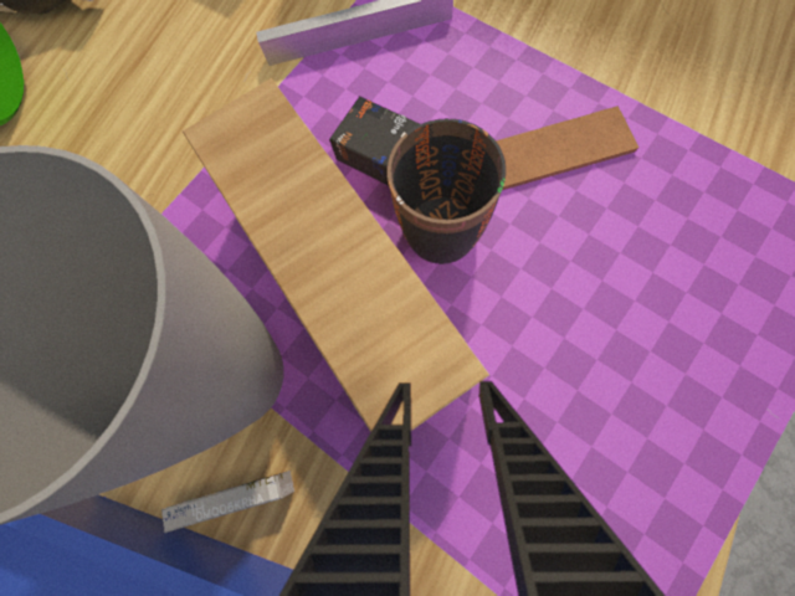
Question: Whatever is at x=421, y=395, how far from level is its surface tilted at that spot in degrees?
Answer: 0

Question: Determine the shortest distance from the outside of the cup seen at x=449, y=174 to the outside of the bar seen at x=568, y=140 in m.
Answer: 0.008

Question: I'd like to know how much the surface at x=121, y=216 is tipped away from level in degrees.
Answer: 86

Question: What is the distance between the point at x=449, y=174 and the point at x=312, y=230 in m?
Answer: 0.092

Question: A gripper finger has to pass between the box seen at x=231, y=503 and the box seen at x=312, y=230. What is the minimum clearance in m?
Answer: 0.054

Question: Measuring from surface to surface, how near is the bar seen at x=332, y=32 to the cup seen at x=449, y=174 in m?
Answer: 0.123

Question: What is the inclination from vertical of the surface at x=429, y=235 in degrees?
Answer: 1

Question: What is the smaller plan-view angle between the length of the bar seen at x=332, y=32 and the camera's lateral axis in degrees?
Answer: 14

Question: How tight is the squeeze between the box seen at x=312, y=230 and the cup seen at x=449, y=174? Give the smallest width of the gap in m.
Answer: 0.013

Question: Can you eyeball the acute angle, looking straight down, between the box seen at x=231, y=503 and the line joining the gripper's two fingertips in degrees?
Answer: 15

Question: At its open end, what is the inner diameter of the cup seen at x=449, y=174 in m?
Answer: 0.049

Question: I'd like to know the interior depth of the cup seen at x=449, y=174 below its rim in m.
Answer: 0.064

